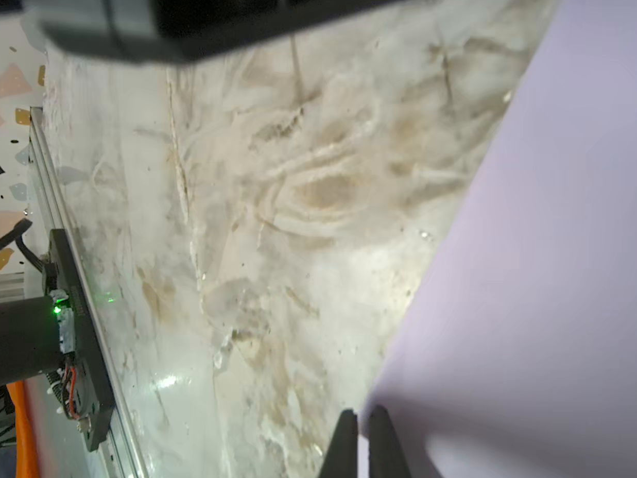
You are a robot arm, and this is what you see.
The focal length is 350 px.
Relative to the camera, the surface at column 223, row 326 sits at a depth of 16.0 cm.
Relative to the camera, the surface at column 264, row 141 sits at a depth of 13.0 cm.
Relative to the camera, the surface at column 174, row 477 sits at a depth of 21.1 cm.
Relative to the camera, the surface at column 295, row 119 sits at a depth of 11.6 cm.
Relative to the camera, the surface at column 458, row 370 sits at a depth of 7.9 cm.
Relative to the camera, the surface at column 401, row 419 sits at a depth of 9.2 cm.
